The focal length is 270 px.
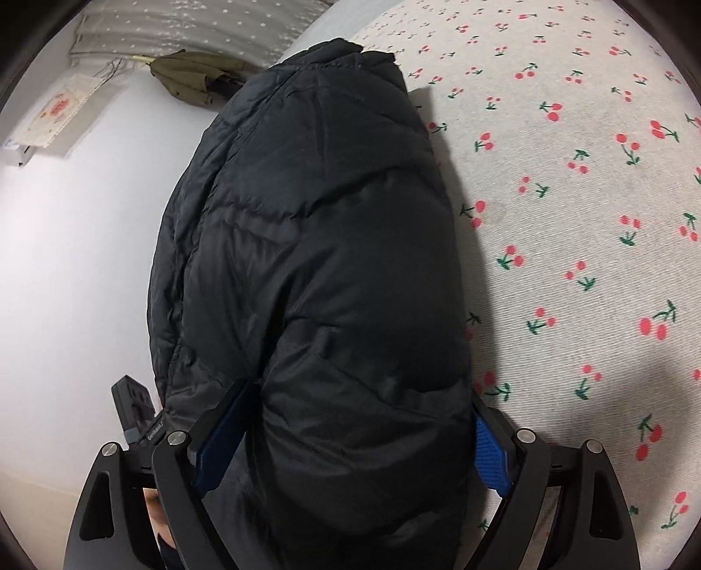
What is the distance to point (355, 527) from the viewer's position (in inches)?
2.60

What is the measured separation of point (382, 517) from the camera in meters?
0.067

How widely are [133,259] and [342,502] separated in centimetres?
175.2

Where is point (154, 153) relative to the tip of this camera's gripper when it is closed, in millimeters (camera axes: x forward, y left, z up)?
(1220, 1472, 1157)

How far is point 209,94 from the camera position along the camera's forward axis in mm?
1712

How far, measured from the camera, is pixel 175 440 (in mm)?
63

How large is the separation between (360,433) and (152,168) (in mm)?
2157

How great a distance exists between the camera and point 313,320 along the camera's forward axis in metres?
0.085

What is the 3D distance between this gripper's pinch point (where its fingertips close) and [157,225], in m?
1.817

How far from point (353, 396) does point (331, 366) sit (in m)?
0.012

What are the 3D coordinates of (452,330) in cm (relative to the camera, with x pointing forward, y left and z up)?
(8.3, -3.3, -0.9)

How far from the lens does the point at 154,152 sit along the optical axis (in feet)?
4.447

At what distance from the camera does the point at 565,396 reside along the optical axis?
2.77 inches

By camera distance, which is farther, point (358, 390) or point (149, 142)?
point (149, 142)

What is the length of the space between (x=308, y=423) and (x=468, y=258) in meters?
0.097

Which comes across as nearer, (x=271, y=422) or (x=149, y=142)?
(x=271, y=422)

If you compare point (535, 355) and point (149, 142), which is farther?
point (149, 142)

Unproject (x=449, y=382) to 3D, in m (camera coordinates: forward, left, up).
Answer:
(0.083, -0.033, -0.027)

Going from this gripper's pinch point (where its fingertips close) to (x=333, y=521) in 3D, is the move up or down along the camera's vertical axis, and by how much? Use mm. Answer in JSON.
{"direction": "down", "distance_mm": 37}

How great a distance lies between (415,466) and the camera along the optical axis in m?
0.072

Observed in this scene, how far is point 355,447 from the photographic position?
0.243 ft

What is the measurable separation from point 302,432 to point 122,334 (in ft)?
5.314

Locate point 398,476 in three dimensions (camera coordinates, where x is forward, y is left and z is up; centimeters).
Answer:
(7.1, -1.5, -5.4)

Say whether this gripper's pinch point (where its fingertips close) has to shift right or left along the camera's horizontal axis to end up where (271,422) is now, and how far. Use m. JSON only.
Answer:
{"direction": "left", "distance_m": 0.030}

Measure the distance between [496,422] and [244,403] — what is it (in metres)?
0.095
